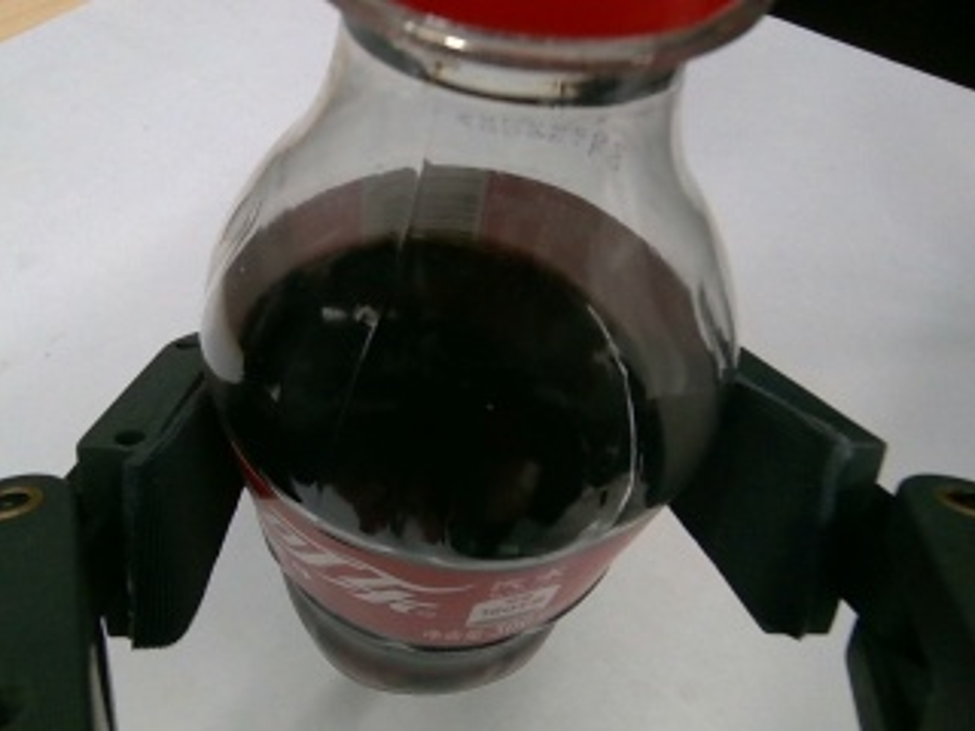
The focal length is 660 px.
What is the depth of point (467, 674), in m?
0.12
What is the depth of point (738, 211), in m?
0.31
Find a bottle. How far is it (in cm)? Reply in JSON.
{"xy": [467, 330], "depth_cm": 6.9}
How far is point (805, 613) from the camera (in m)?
0.08
